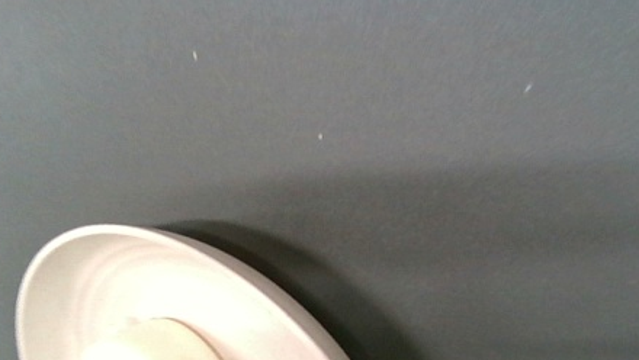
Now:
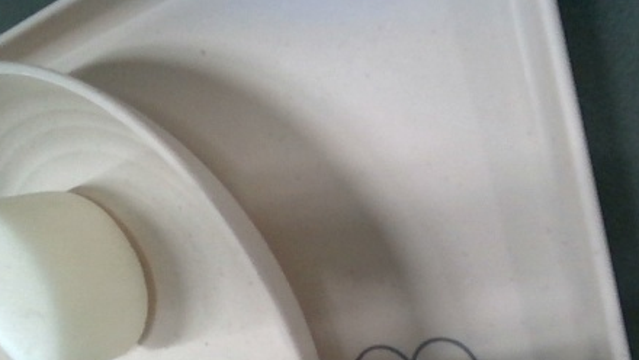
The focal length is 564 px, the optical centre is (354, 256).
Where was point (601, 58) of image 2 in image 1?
out of view
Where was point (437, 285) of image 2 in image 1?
out of view
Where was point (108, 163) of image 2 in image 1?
out of view
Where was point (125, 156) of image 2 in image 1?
out of view
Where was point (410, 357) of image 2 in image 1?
out of view
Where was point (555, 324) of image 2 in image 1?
out of view
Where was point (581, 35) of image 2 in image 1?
out of view
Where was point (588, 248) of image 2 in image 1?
out of view
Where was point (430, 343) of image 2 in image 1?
out of view
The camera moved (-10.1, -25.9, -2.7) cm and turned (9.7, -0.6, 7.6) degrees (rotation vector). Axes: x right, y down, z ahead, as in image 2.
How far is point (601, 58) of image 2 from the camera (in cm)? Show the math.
In image 1: out of view, so can't triangulate
Estimated depth ~ 12.2 cm
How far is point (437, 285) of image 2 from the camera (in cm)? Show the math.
In image 1: out of view, so can't triangulate
Estimated depth ~ 15.1 cm
